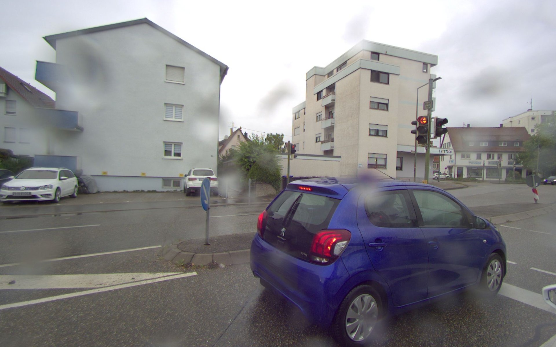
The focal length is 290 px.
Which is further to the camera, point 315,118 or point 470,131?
point 470,131

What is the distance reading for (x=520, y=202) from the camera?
12.8 m

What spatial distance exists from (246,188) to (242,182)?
975mm

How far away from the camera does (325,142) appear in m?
35.1

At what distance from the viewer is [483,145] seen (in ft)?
222

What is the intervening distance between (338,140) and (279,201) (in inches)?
1218

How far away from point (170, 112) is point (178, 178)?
463 cm

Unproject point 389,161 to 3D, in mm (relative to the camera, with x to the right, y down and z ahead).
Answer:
(12033, -1517, 31317)

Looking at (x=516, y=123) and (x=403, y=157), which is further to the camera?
(x=516, y=123)

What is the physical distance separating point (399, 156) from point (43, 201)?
108 ft

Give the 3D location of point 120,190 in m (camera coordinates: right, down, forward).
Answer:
(-10.60, 0.98, 18.97)

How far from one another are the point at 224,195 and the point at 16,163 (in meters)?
14.5

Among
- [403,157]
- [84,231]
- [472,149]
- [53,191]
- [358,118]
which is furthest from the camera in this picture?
[472,149]

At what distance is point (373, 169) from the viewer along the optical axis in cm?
3061

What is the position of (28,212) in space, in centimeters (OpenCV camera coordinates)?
(-978, 138, 1110)

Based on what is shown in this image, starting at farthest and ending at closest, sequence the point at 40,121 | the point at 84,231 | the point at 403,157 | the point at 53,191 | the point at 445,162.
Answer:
the point at 445,162
the point at 403,157
the point at 84,231
the point at 40,121
the point at 53,191

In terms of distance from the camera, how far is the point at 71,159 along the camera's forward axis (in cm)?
1731

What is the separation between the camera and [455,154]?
68.7 meters

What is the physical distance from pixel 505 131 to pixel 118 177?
8353cm

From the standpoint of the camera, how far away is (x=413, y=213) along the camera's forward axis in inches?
113

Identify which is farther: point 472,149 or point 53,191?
point 472,149

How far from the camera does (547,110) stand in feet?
221

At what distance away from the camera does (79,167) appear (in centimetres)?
1838
